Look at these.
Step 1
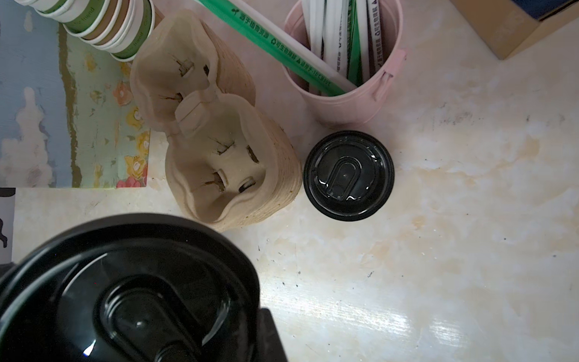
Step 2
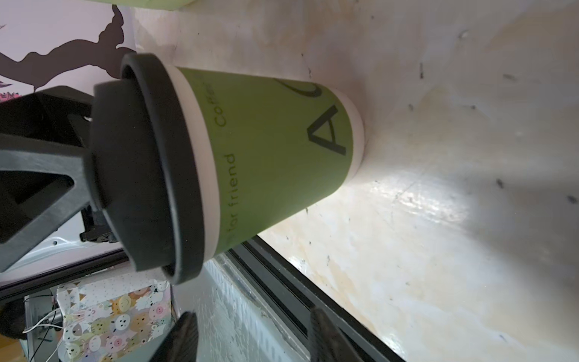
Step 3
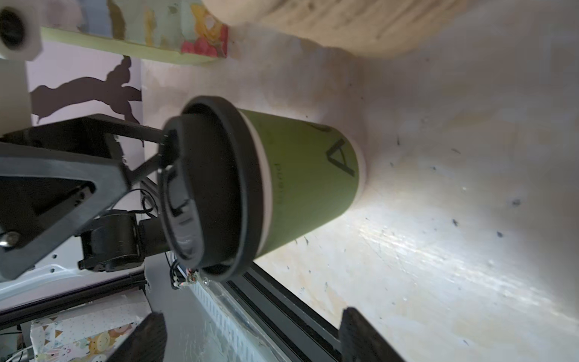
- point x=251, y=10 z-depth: 7.0 centimetres
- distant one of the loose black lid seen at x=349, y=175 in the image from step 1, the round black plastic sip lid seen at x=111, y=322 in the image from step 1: the loose black lid
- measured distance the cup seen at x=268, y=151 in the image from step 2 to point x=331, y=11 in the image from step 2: 9.7 centimetres
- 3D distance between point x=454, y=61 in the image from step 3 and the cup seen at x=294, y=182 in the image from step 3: 10.1 centimetres
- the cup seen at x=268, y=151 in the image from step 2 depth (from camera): 9.7 centimetres
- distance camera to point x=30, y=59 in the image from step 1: 23.1 centimetres
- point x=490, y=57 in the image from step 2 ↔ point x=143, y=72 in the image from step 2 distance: 12.2 centimetres
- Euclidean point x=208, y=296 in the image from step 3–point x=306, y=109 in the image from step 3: 31.2 centimetres
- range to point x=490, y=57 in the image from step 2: 10.3 centimetres
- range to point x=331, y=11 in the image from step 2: 14.5 centimetres
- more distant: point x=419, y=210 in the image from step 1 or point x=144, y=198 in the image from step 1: point x=144, y=198 in the image from step 1
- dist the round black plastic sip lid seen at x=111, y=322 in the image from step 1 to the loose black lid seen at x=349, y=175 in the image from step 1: 25.4 centimetres
